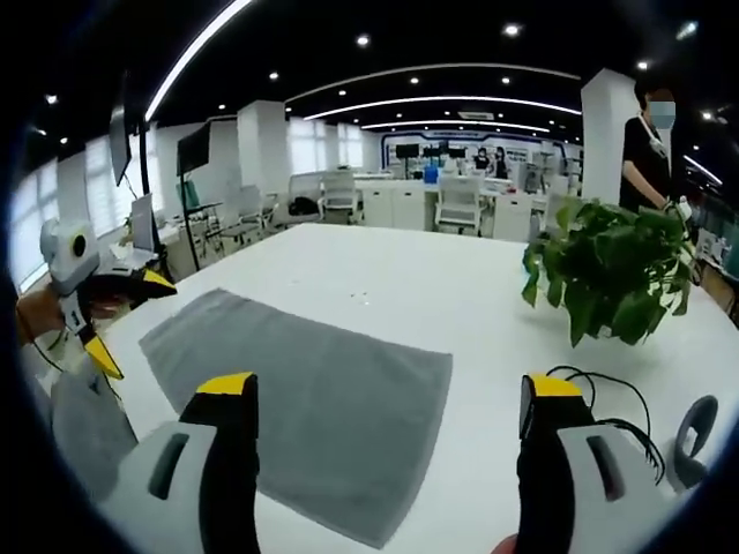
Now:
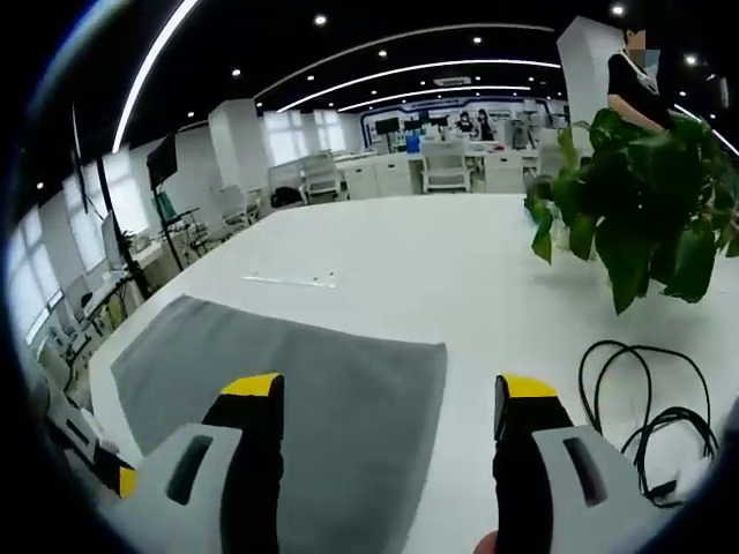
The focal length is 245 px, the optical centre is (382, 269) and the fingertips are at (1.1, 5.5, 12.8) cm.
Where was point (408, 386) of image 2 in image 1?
[424, 381]
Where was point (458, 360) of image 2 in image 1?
[459, 370]
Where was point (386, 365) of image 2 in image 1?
[408, 366]
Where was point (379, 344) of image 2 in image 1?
[403, 351]
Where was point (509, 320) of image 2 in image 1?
[497, 344]
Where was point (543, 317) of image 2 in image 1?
[521, 345]
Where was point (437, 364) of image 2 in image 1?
[446, 370]
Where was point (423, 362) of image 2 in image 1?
[435, 367]
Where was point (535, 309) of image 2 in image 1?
[517, 340]
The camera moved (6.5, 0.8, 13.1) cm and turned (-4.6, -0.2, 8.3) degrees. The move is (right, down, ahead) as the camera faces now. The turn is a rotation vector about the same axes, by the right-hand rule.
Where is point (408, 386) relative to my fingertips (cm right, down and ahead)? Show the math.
Match in image 1: (424, 381)
Lens distortion: too large to triangulate
Depth ≈ 24.3 cm
Right of the camera ≈ 2.8 cm
Down from the camera ≈ 12.7 cm
From the fingertips = (right, down, depth) − fingertips = (2.8, 12.7, 24.3) − (1.1, 5.5, 12.8) = (1.7, 7.2, 11.5) cm
Between the fingers? no
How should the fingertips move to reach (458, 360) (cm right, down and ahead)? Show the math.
Match in image 1: (459, 370)
Lens distortion: too large to triangulate
Depth ≈ 25.9 cm
Right of the camera ≈ 8.8 cm
Down from the camera ≈ 10.6 cm
From the fingertips = (right, down, depth) − fingertips = (8.8, 10.6, 25.9) − (1.1, 5.5, 12.8) = (7.7, 5.1, 13.1) cm
Between the fingers? no
